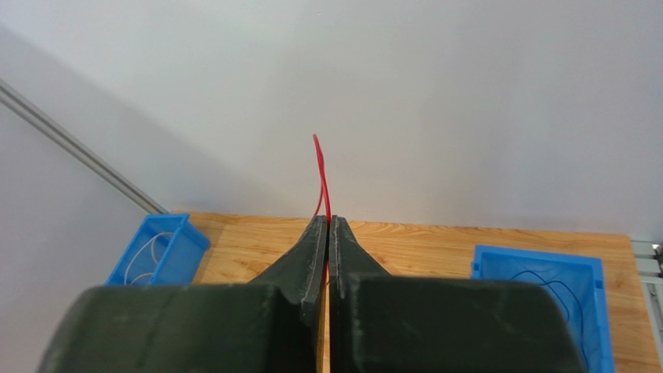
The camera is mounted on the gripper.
Along the camera's viewing axis, point (399,259) is 667 millimeters out.
Along the camera's viewing axis, point (222,344) is 31 millimeters out.
Along the camera's viewing axis, point (258,175) is 724 millimeters out.
Along the camera's viewing axis, point (120,196) is 971 millimeters out.
Along the camera's viewing axis, point (81,289) is 879 millimeters out.
